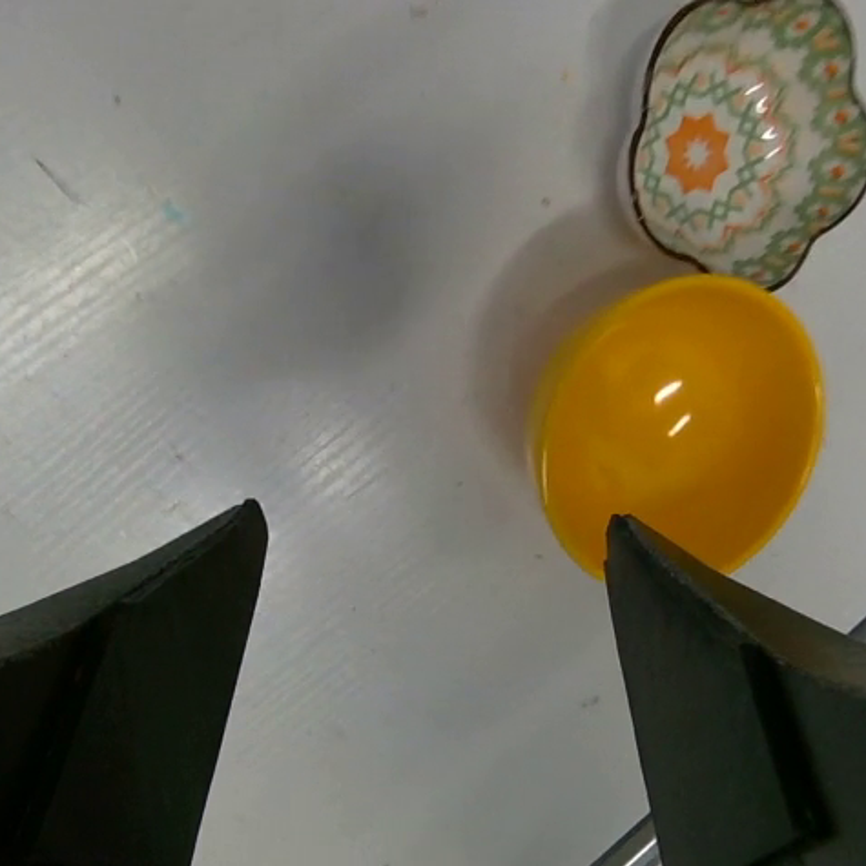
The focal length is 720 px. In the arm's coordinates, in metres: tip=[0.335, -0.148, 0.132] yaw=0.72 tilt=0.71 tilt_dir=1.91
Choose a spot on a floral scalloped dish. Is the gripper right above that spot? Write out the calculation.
Floral scalloped dish: at (750, 159)
Going straight down, the gripper lands at: (347, 418)
Error right in the picture ≈ 0.155 m
Error up in the picture ≈ 0.097 m
Picture right, in the arm's axes = (cos(yaw), sin(yaw)) = (cos(0.72), sin(0.72)) = (0.752, 0.659)
Picture up, in the arm's axes = (-sin(yaw), cos(yaw)) = (-0.659, 0.752)
Move = error right × picture right + error up × picture up = 0.155 × (0.752, 0.659) + 0.097 × (-0.659, 0.752) = (0.053, 0.175) m
New position = tip + move = (0.335, -0.148) + (0.053, 0.175) = (0.388, 0.027) m
Distance to move = √(0.053² + 0.175²) = 0.183 m
Lined up (within 0.02 m)? 0.183 ≥ 0.02, so no
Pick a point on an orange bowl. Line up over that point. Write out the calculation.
Orange bowl: at (677, 418)
Going straight down, the gripper lands at: (347, 418)
Error right in the picture ≈ 0.128 m
Error up in the picture ≈ -0.003 m
Picture right, in the arm's axes = (cos(yaw), sin(yaw)) = (cos(0.72), sin(0.72)) = (0.752, 0.659)
Picture up, in the arm's axes = (-sin(yaw), cos(yaw)) = (-0.659, 0.752)
Move = error right × picture right + error up × picture up = 0.128 × (0.752, 0.659) + (-0.003) × (-0.659, 0.752) = (0.098, 0.082) m
New position = tip + move = (0.335, -0.148) + (0.098, 0.082) = (0.433, -0.066) m
Distance to move = √(0.098² + 0.082²) = 0.128 m
Lined up to begin with (within 0.02 m)? 0.128 ≥ 0.02, so no
